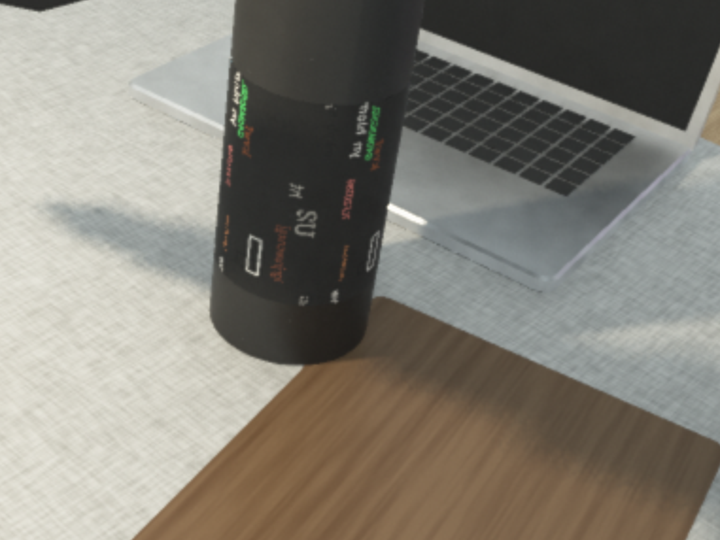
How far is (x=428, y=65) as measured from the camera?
36.73 inches

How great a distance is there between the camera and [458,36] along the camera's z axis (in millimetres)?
951

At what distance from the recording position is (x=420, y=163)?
812mm

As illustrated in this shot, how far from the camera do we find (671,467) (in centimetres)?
62.3

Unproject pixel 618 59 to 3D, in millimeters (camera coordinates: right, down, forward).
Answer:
(185, -151, 893)

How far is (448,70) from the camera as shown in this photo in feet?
3.045

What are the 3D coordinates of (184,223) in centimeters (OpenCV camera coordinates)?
(-10.6, -2.8, 73.9)

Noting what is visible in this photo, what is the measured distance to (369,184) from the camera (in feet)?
1.947

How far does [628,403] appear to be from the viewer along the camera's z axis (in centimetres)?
65.9

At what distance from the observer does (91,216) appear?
732 millimetres

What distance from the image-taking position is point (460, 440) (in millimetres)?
616
